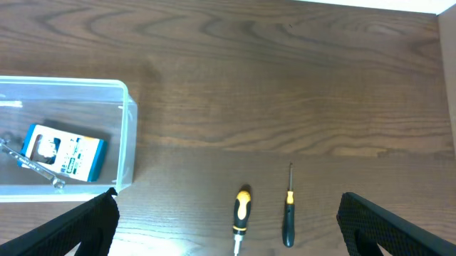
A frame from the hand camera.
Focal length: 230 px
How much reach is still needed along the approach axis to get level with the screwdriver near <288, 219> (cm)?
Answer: 24.8
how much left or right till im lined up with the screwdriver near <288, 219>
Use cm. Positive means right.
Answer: +11.6
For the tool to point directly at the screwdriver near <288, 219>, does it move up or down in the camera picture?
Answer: down
